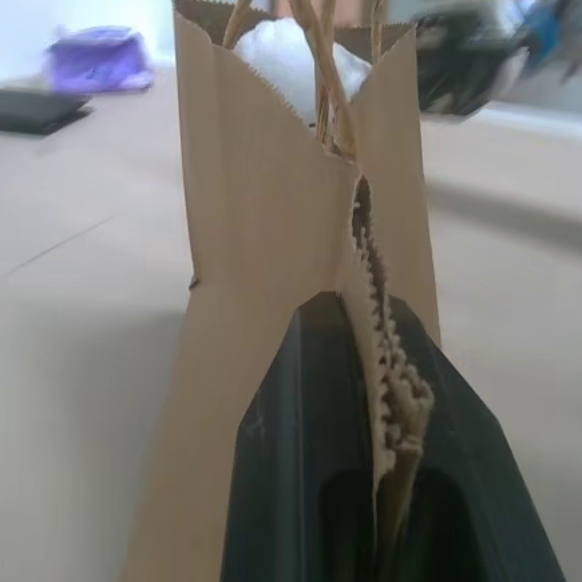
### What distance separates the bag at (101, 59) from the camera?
Approximately 64.4 centimeters

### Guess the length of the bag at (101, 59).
Approximately 11.8 centimeters

